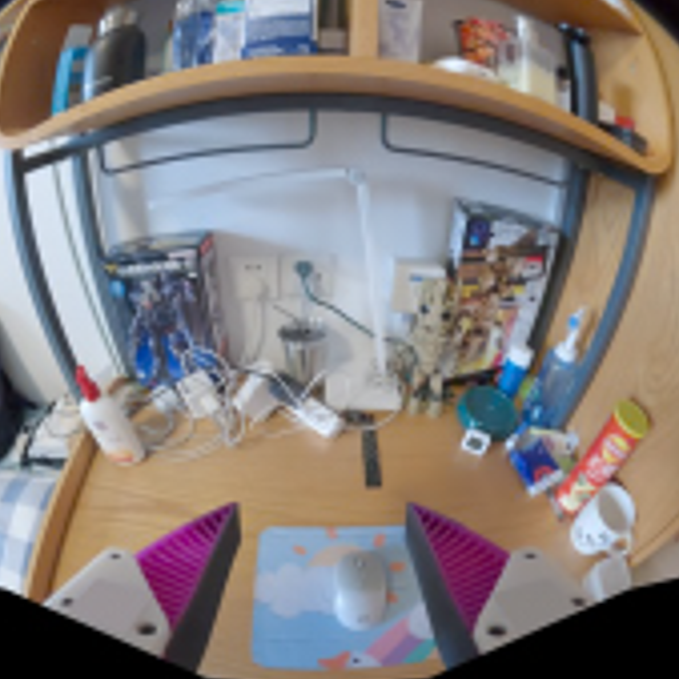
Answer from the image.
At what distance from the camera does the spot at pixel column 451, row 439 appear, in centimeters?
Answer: 58.8cm.
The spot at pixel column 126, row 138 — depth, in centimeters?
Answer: 44.5cm.
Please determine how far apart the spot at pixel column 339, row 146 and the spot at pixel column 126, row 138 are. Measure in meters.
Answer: 0.368m.
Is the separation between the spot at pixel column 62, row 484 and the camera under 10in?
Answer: No.
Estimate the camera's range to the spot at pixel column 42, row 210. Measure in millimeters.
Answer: 480mm.
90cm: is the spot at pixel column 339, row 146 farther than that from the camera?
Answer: No.
